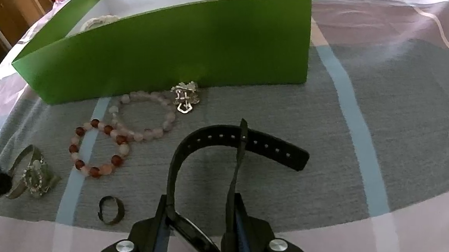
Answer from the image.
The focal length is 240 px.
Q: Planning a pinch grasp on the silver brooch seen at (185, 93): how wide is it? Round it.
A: 2 centimetres
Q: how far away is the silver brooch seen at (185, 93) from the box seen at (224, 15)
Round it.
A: 6 centimetres
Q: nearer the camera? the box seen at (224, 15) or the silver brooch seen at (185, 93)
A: the box
